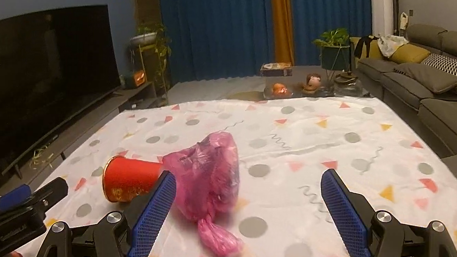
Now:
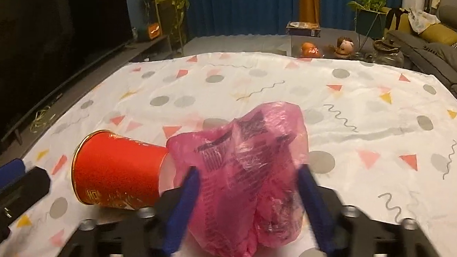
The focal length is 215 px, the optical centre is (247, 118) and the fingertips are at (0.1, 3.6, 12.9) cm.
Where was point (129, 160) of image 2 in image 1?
[140, 170]
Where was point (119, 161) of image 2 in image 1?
[134, 170]
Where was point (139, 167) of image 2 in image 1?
[147, 172]
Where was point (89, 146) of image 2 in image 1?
[113, 164]
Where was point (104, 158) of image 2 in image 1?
[124, 169]
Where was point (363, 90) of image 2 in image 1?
[303, 120]
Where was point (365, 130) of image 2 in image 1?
[297, 148]
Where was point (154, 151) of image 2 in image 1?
[154, 164]
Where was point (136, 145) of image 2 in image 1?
[144, 162]
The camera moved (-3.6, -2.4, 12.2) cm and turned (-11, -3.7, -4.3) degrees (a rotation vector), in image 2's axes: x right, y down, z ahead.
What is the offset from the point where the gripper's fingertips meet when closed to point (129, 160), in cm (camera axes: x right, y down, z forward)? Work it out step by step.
Same point in image 1: (140, 170)
Lens distortion: significant, but it mostly cancels in the depth
Corrected for the turn = (140, 170) rotated by (11, 3.7, 4.3) degrees = (157, 120)
Parallax in y = 120 - 160 = -40 px
Pixels from centre = 120 - 118 = 2 px
Depth = (focal length * move down - pixels from centre * move ahead) / parallax = (215 * (-2.4) - 2 * 12.2) / (-40) = (-516 - 24.4) / (-40) = -540.4 / (-40) = 13.5 cm
Right of the camera: about -8.5 cm
Down from the camera: about 3.0 cm
Offset = (right, down, depth) - fingertips = (-8.5, 3.0, 13.5) - (0.1, 3.6, 12.9) = (-8.6, -0.6, 0.6) cm
If I closed now, would that point be between the fingertips? no
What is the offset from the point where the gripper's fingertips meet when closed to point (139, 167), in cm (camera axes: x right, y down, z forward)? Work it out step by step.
Same point in image 1: (147, 172)
Lens distortion: significant, but it mostly cancels in the depth
Corrected for the turn = (147, 172) rotated by (11, 3.7, 4.3) degrees = (164, 122)
Parallax in y = 122 - 167 = -45 px
Pixels from centre = 122 - 118 = 4 px
Depth = (focal length * move down - pixels from centre * move ahead) / parallax = (215 * (-2.4) - 4 * 12.2) / (-45) = (-516 - 48.8) / (-45) = -564.8 / (-45) = 12.6 cm
Right of the camera: about -7.1 cm
Down from the camera: about 3.2 cm
Offset = (right, down, depth) - fingertips = (-7.1, 3.2, 12.6) - (0.1, 3.6, 12.9) = (-7.2, -0.4, -0.3) cm
If I closed now, would that point be between the fingertips? no
